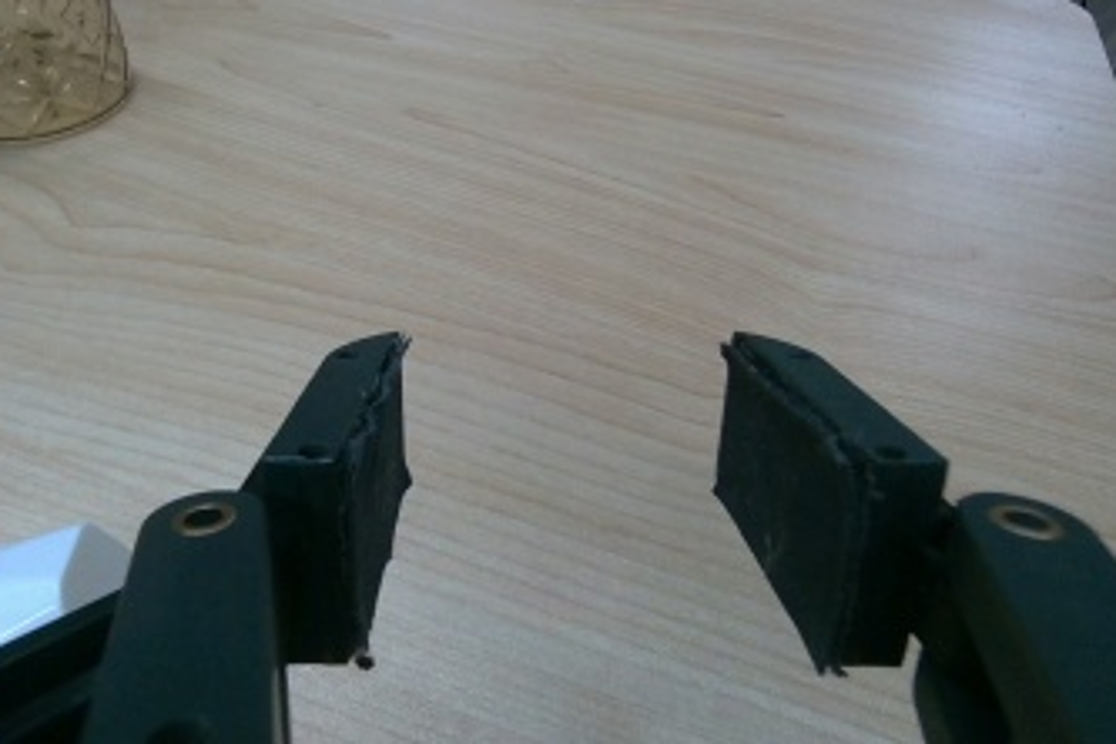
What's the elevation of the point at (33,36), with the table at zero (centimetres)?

3.7 centimeters

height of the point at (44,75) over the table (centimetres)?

2.3 centimeters

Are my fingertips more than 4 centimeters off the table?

Yes

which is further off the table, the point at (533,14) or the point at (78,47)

The point at (78,47)

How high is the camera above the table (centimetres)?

16.0 centimeters

